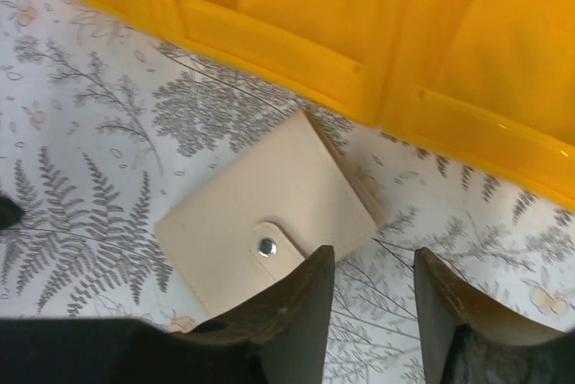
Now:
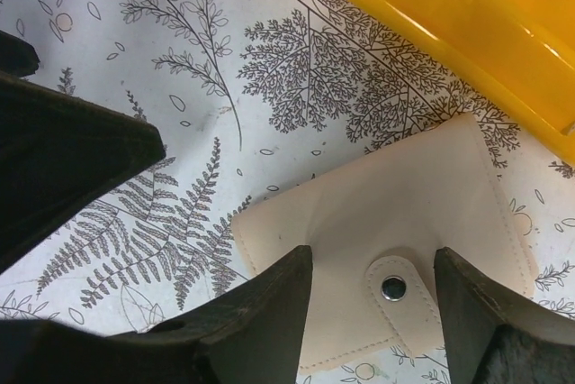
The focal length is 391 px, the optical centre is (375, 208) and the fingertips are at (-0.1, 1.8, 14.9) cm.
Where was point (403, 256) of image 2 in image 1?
[270, 221]
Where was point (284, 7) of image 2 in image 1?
[176, 72]
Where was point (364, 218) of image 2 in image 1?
[241, 201]
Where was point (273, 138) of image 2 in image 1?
[182, 162]
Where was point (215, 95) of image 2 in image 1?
[139, 141]
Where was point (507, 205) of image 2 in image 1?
[353, 173]
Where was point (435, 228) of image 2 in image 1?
[292, 199]
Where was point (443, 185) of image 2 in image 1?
[290, 164]
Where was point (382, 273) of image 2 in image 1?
[257, 237]
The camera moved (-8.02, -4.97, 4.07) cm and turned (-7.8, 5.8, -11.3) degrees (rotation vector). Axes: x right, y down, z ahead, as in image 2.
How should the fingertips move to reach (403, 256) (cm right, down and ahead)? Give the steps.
In image 1: (270, 221)
Lens distortion: small
With the camera's turn undone = (270, 221) rotated by (7.8, -5.8, 11.3) degrees = (230, 142)
Disparity in x = 230 - 403 = -173 px
Pixels from centre = 230 - 375 = -145 px
Depth = (focal length × move right - pixels from centre × move ahead) / disparity = (391 × (-8.02) - (-145) × 4.07) / (-173) = (-3135.82 - (-590.15)) / (-173) = -2545.67 / (-173) = 14.7 cm
Right of the camera = (x - centre x) × depth / focal length = (403 - 375) × 14.7 / 391 = 1.1 cm
Down from the camera = (y - centre y) × depth / focal length = (256 - 208) × 14.7 / 391 = 1.8 cm
From the fingertips = (right, down, depth) - fingertips = (1.1, 1.8, 14.7) - (-0.1, 1.8, 14.9) = (1.2, 0.0, -0.2) cm
Between the fingers? yes
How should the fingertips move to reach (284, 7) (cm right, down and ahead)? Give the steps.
In image 1: (176, 72)
Lens distortion: small
With the camera's turn undone = (176, 72) rotated by (7.8, -5.8, 11.3) degrees = (148, -48)
Disparity in x = 148 - 284 = -136 px
Pixels from centre = 148 - 375 = -227 px
Depth = (focal length × move right - pixels from centre × move ahead) / disparity = (391 × (-8.02) - (-227) × 4.07) / (-136) = (-3135.82 - (-923.89)) / (-136) = -2211.93 / (-136) = 16.3 cm
Right of the camera = (x - centre x) × depth / focal length = (284 - 375) × 16.3 / 391 = -3.8 cm
Down from the camera = (y - centre y) × depth / focal length = (7 - 208) × 16.3 / 391 = -8.4 cm
From the fingertips = (right, down, depth) - fingertips = (-3.8, -8.4, 16.3) - (-0.1, 1.8, 14.9) = (-3.7, -10.2, 1.4) cm
Between the fingers? no
